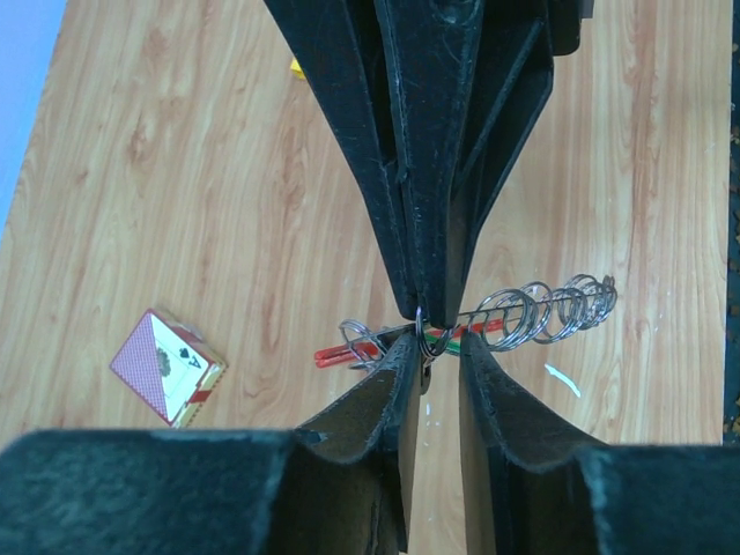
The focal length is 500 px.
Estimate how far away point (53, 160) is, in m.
0.535
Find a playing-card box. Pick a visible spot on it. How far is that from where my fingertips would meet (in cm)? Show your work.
Where the fingertips would meet: at (440, 341), depth: about 14.9 cm
Playing-card box: at (168, 364), depth: about 43.1 cm
Forward = object depth - fingertip depth = 43.1 - 14.9 = 28.2 cm
Right of the fingertips: about -23.9 cm
Down from the fingertips: about 5.4 cm
Straight-line distance = sqrt(forward^2 + right^2 + down^2) = sqrt(28.2^2 + (-23.9)^2 + 5.4^2) = 37.4 cm
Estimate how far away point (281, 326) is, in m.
0.436
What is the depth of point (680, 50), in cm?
40.3
